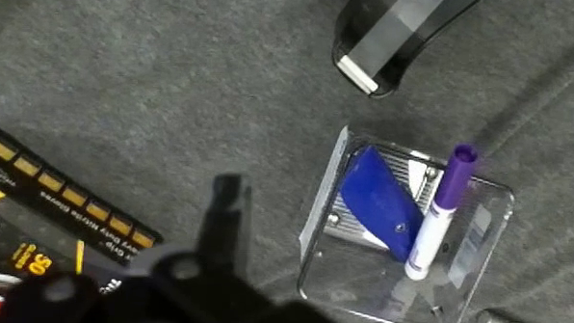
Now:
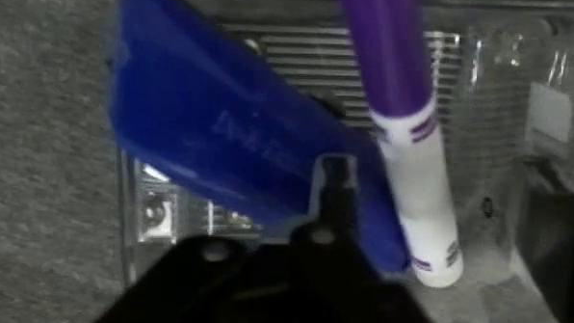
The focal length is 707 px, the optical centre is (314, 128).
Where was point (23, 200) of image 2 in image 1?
hidden
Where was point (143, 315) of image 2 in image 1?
on the gripper
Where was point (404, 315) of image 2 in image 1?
on the gripper
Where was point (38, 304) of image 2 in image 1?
hidden
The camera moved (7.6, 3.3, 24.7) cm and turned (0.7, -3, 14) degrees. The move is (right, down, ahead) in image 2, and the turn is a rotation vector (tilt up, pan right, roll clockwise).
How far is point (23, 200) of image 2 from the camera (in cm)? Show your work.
Match in image 1: hidden, so can't triangulate
Depth by eye ≈ 22.0 cm
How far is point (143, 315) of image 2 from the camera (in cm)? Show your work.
Match in image 1: it moves with the camera, so can't triangulate
Depth by eye ≈ 10.1 cm
